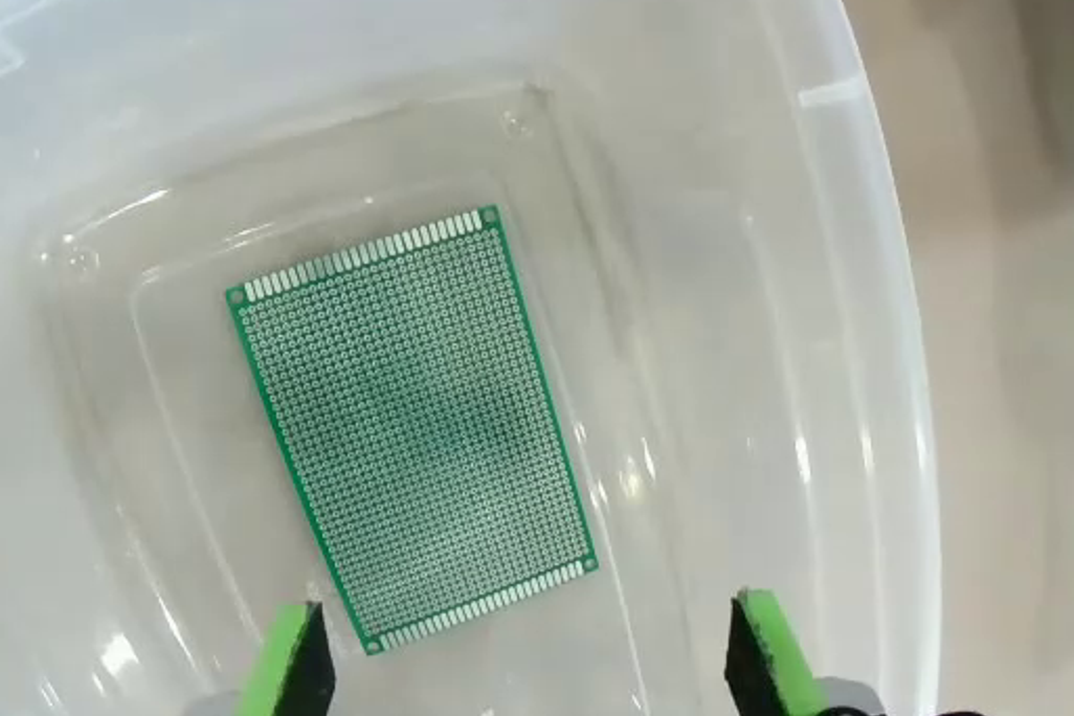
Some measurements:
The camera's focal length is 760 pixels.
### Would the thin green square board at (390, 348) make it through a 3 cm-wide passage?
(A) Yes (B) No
(B) No

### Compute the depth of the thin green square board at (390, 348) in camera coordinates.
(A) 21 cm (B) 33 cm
(A) 21 cm

